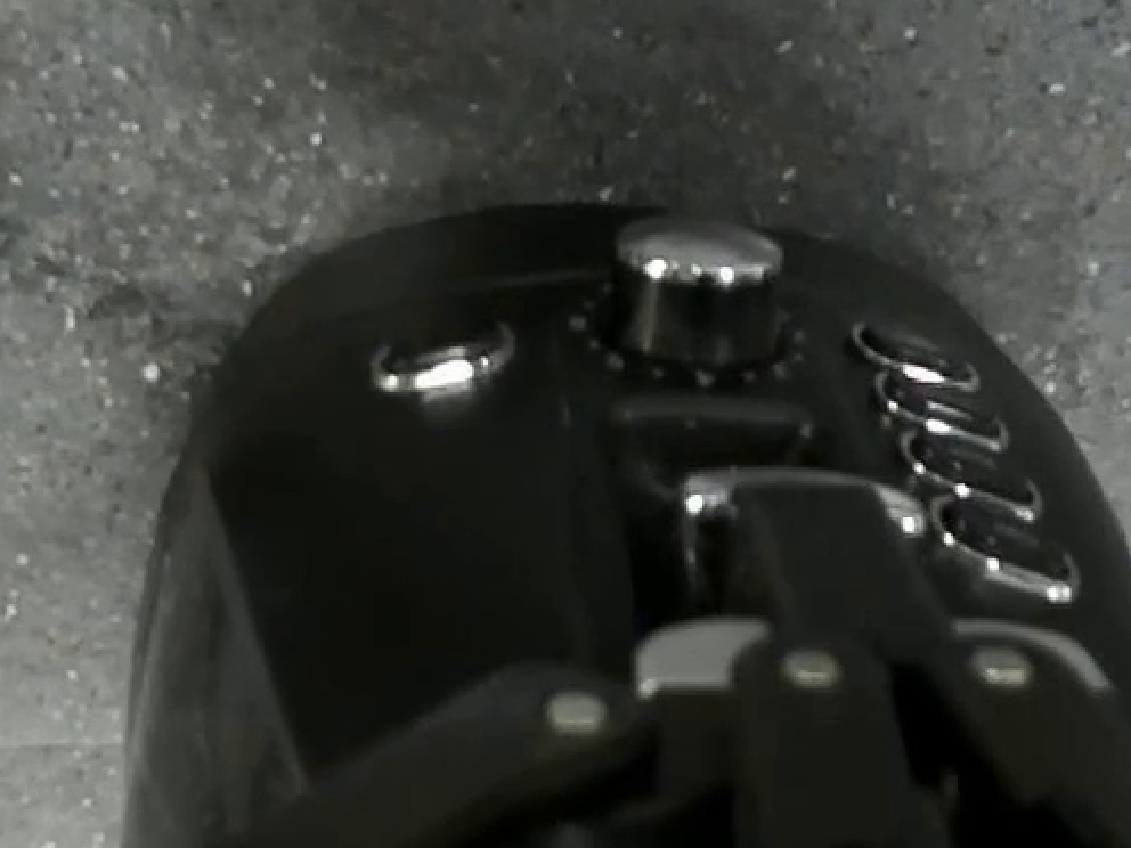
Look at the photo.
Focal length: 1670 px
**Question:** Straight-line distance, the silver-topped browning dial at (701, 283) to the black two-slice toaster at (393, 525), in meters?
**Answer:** 0.054 m

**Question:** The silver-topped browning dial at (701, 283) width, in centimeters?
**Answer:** 2.2 cm

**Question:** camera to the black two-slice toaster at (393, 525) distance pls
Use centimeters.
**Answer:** 21.2 cm

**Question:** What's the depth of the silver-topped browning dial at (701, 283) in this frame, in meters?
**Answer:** 0.229 m

